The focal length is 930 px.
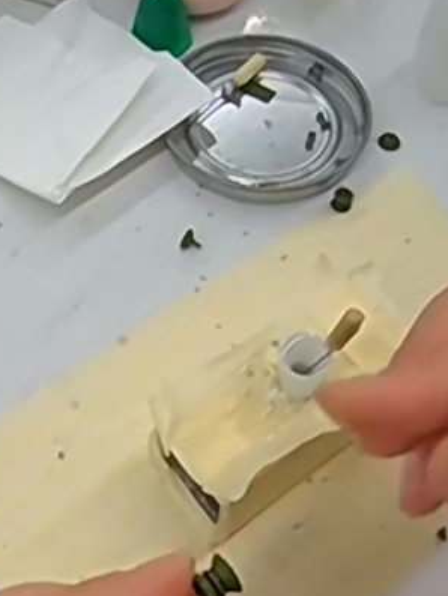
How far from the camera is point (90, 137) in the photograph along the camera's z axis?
32.5 cm

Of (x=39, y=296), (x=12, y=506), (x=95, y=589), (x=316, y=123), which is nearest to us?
(x=95, y=589)

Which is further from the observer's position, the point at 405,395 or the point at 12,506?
the point at 12,506

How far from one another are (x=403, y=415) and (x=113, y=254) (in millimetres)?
169

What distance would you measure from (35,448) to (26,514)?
2.0 cm

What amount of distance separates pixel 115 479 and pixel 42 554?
0.095 ft

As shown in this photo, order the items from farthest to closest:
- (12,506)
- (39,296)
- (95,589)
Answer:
(39,296) > (12,506) > (95,589)

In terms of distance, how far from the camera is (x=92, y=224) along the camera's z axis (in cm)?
32.9

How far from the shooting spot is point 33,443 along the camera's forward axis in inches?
11.30

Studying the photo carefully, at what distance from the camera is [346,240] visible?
32.9 centimetres

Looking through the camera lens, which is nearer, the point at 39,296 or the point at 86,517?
the point at 86,517

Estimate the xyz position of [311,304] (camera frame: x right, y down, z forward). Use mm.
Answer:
(26, 2, 280)

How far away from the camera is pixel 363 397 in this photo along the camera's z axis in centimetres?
17.6

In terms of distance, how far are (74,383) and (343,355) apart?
0.087 m

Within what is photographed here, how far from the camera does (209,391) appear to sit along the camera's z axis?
0.867ft

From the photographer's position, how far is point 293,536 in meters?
0.278

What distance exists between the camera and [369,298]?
0.282 meters

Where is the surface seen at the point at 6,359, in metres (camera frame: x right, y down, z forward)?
(-0.070, 0.020, 0.300)

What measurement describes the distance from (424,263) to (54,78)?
6.10 inches

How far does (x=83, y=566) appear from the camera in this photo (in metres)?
0.271

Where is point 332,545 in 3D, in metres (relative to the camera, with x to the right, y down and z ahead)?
(0.031, 0.071, 0.277)

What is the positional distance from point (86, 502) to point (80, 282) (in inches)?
2.95

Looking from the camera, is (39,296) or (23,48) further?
(23,48)
